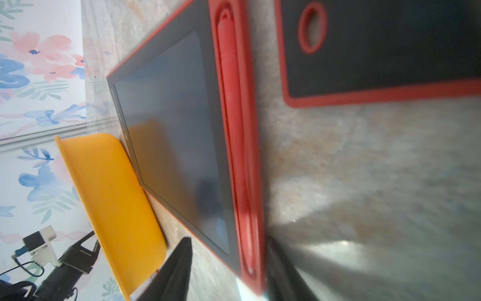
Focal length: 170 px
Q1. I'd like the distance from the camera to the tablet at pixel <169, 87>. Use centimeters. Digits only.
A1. 10.8

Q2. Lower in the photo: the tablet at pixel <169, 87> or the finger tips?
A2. the finger tips

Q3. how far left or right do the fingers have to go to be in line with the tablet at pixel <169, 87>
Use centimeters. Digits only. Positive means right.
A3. -4.1

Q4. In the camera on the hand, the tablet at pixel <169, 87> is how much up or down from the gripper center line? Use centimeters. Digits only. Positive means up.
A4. 7.3

